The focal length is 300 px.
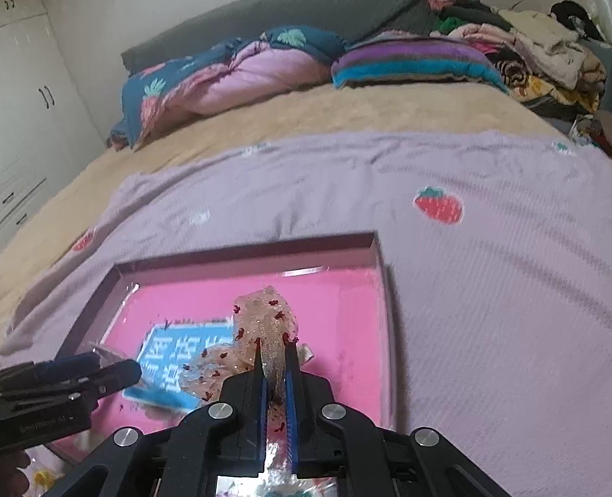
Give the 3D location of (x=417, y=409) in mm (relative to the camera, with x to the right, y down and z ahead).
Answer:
(75, 101, 165)

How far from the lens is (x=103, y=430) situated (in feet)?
0.594

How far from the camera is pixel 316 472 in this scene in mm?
60

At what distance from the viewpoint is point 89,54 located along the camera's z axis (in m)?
1.693

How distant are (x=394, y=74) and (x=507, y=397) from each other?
3.298 ft

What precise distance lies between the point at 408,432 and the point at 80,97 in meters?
3.174

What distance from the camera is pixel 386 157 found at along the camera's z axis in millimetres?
435

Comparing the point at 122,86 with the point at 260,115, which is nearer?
the point at 260,115

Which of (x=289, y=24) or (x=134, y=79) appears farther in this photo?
(x=289, y=24)

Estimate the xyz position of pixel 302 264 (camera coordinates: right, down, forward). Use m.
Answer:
(-0.003, 0.014, 0.284)

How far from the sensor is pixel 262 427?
7.1 cm

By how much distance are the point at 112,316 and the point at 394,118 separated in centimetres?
63.6

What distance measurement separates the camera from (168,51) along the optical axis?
63.04 inches

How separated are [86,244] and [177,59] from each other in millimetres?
1164

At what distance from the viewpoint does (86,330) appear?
0.258m

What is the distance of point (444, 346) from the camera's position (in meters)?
0.194

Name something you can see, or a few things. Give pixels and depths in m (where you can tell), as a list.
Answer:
- box (381, 269): 0.229 m
- lilac strawberry blanket (499, 274): 0.226 m
- pink sheer bow hair clip (266, 321)

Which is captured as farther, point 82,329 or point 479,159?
point 479,159
